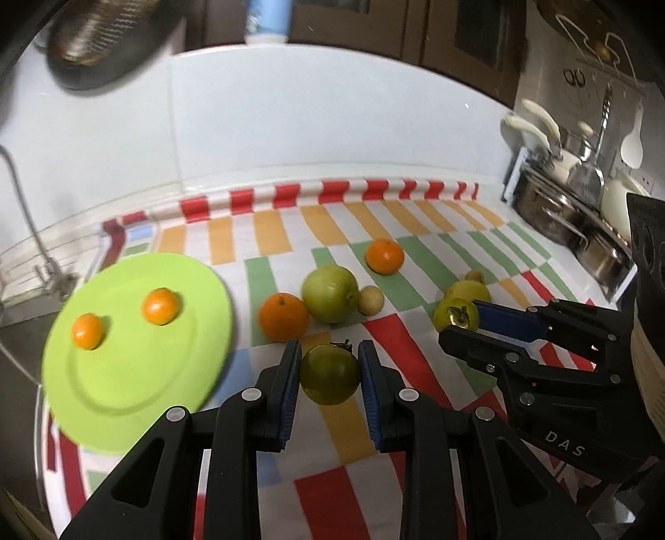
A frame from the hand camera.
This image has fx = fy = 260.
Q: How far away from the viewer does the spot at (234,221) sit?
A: 334 millimetres, roughly.
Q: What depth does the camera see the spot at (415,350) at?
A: Roughly 209 millimetres.
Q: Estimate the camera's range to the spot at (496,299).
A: Somewhere near 266 millimetres.
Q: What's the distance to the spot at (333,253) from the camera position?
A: 299 millimetres.
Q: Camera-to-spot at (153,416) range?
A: It's about 129 millimetres away.
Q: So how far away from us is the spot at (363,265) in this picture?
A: The depth is 288 millimetres.
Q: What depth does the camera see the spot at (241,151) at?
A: About 306 millimetres.
